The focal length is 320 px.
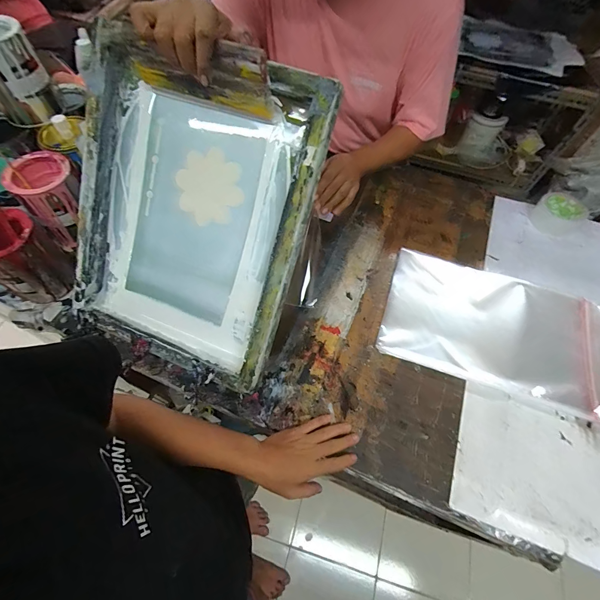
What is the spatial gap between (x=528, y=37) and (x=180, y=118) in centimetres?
167.7

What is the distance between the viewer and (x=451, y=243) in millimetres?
752

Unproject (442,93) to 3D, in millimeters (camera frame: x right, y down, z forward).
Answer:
(313, -453, 706)

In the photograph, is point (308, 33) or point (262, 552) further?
point (262, 552)

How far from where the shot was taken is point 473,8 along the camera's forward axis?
5.155 feet

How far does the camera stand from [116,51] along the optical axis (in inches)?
18.90

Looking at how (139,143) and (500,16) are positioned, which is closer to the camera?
(139,143)

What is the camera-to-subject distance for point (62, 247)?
2.255 ft

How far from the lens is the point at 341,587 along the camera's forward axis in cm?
107.5

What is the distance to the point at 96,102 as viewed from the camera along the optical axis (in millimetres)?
477

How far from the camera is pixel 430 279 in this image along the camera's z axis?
0.66 m

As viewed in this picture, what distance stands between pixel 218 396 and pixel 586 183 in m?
2.03

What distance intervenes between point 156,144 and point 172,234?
0.462 feet

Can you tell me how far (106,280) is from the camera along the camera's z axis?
0.58m

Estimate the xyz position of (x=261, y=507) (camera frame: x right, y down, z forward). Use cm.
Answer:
(-13.8, 74.8, 116.0)

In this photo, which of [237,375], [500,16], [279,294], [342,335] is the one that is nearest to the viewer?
[279,294]

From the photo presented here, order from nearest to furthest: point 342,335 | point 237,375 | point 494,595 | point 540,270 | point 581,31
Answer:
point 237,375 < point 342,335 < point 540,270 < point 494,595 < point 581,31

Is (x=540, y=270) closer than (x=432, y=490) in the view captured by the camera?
No

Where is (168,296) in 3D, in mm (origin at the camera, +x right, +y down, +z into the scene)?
(-230, -6, 562)

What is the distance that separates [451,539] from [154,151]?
1.52m

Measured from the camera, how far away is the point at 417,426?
0.54 metres

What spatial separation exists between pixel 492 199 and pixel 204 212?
2.337ft

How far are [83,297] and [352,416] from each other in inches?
20.34
